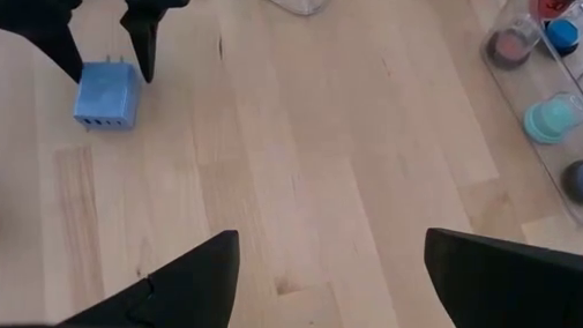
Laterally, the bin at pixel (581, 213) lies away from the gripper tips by 25.8 centimetres to the right.
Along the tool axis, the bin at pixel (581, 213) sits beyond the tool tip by 23.1 centimetres.
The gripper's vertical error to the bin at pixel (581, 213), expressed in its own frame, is 9.7 centimetres down.
